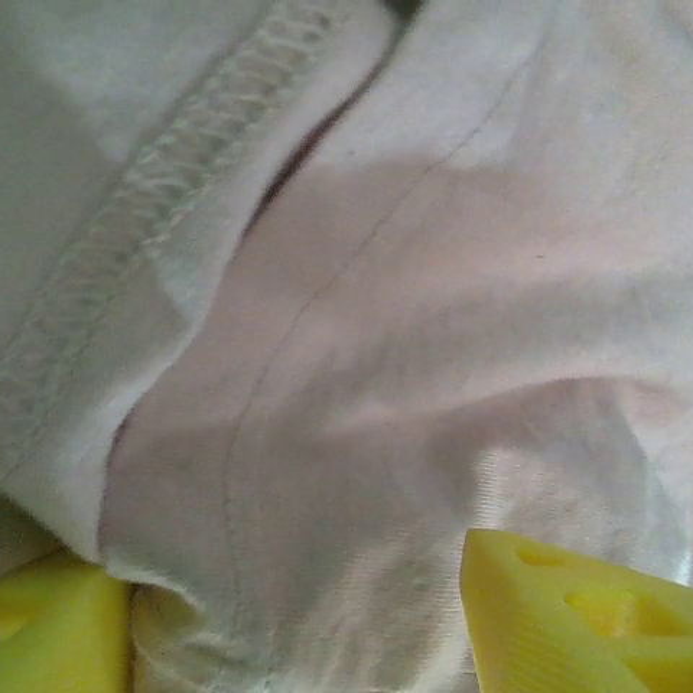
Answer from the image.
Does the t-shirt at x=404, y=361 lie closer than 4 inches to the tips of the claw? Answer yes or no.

Yes

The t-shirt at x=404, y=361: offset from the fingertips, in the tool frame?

0.7 inches to the right, 1.1 inches up and 0.7 inches forward

